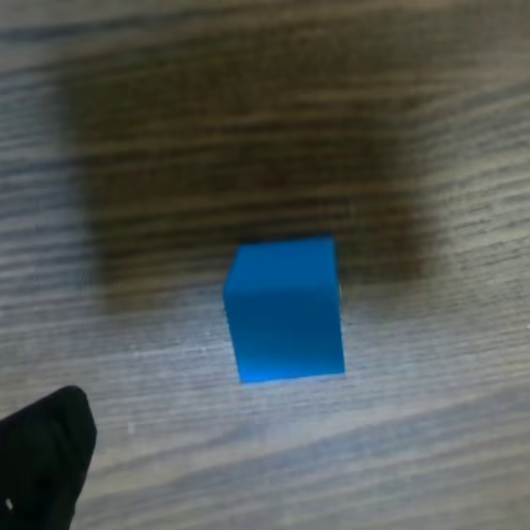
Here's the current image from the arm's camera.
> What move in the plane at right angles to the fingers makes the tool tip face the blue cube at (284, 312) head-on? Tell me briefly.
It needs 0.3 inches to the left and 0.6 inches up.
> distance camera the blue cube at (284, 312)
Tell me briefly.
It's about 4.2 inches away.
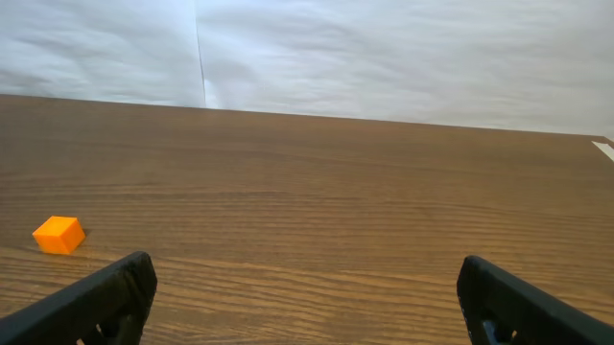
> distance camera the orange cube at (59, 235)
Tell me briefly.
It's about 11.8 inches away.
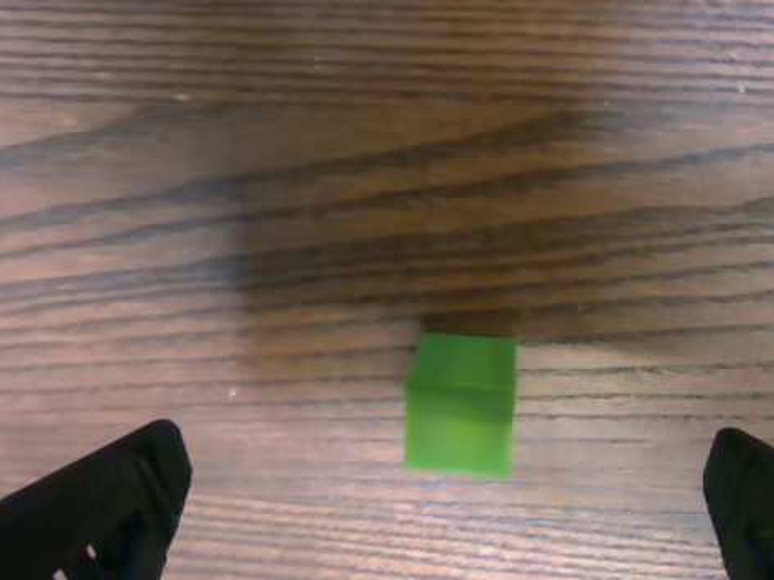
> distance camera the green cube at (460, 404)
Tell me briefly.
It's about 4.9 inches away.
